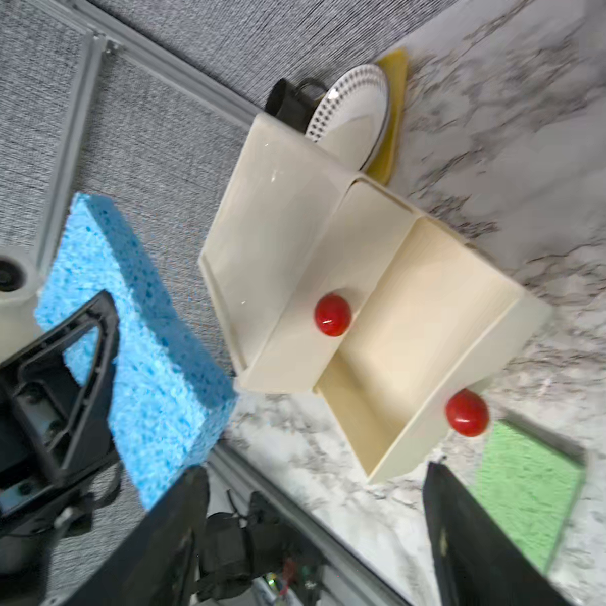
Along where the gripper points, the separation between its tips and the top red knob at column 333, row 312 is 6 inches.
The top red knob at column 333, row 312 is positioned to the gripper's right.
